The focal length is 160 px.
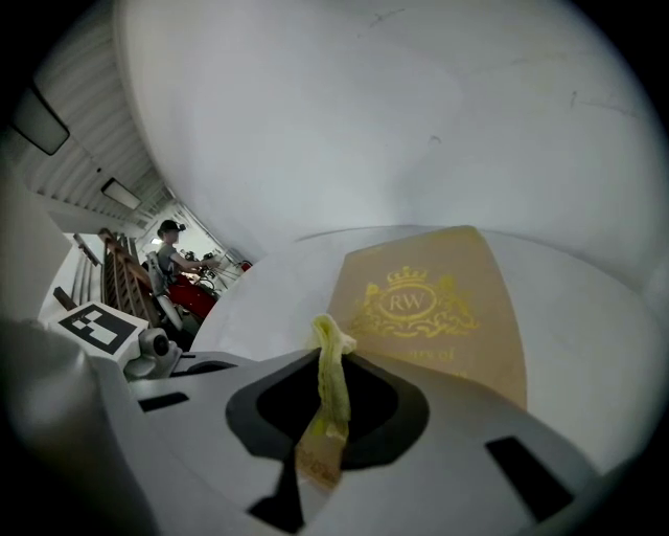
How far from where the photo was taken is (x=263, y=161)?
0.30 m

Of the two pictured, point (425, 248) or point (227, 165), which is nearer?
point (425, 248)

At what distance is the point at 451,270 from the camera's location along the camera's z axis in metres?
0.12

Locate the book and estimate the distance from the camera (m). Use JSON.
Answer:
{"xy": [429, 314], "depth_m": 0.105}

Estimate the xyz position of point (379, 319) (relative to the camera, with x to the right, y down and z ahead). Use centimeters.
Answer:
(3.6, 4.0, 12.3)

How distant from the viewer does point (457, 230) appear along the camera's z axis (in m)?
0.14

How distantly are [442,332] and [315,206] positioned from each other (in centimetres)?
33.4

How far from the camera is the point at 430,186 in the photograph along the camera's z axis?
6.82 inches

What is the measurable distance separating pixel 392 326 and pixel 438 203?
17.9cm

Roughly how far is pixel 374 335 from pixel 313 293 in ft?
0.51

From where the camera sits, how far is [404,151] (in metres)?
0.16

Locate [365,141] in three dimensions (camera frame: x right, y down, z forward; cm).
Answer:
(4.0, -17.0, 17.3)

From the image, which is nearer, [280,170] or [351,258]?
[351,258]

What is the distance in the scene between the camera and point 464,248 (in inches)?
4.74

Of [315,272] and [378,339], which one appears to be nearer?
[378,339]

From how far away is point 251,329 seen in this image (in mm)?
276

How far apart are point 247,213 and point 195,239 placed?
4456 millimetres

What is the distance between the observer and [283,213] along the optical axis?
44.3cm
